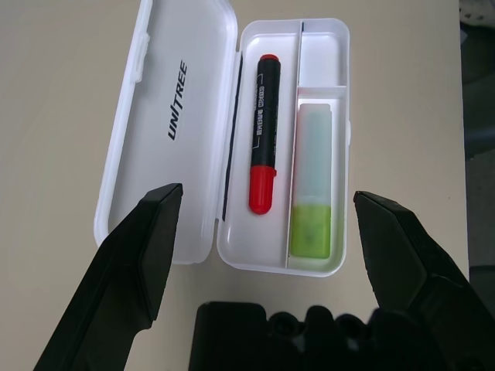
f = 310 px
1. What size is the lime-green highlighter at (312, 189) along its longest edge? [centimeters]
roughly 11.5 cm
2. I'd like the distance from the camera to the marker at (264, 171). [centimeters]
roughly 21.5 cm
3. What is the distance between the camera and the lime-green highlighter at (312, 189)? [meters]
roughly 0.214 m
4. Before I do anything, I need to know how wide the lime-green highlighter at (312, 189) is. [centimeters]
roughly 2.5 cm
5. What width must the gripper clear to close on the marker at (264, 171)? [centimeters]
roughly 1.6 cm
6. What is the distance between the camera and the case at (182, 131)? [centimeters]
roughly 19.7 cm
